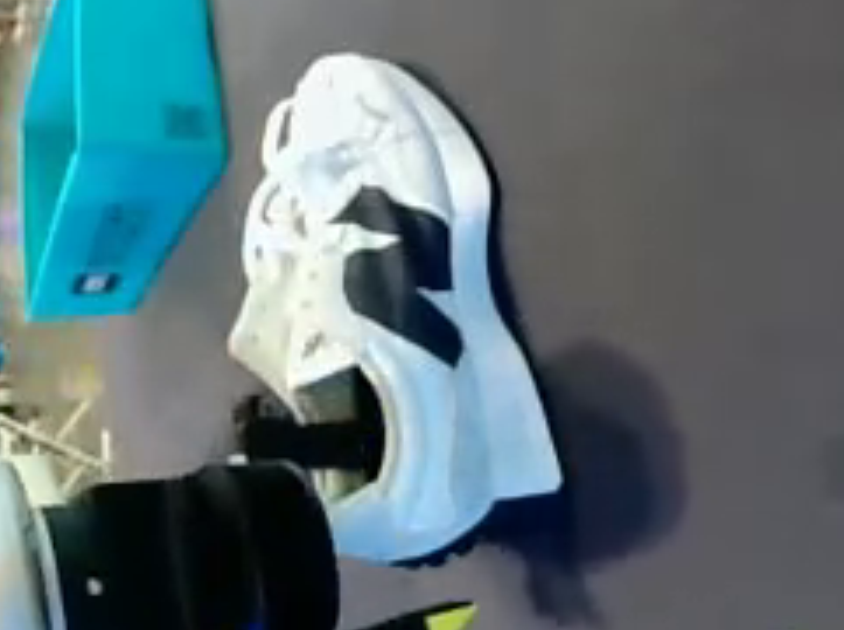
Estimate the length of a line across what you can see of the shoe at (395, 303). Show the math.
Actual size: about 13.5 cm
Edges: (229, 343), (488, 282)
Size in the image = sqrt((488 - 229)^2 + (343 - 282)^2) = 266 px
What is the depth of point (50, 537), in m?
0.203
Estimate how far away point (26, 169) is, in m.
0.795
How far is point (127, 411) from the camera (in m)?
0.918
